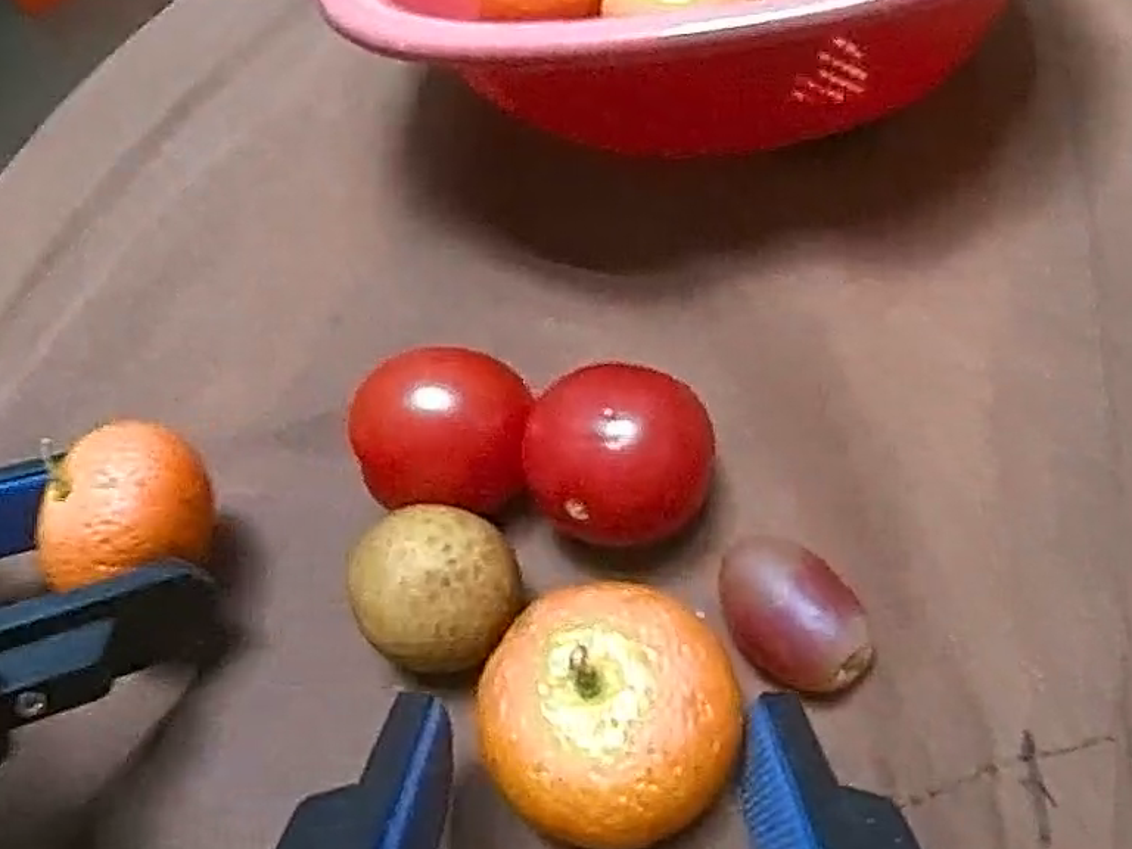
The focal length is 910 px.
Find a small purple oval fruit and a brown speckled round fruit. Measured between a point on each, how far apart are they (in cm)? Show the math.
Small purple oval fruit: at (793, 616), depth ≈ 12.6 cm
Brown speckled round fruit: at (431, 584), depth ≈ 13.6 cm
Difference in the image plane ≈ 5.3 cm
Depth difference = 13.6 − 12.6 = 1.0 cm
Distance = √(difference in the image plane² + depth difference²) = √(5.3² + 1.0²) = 5.4 cm
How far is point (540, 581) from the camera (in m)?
0.154
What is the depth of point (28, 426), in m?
0.223
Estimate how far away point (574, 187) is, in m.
0.206
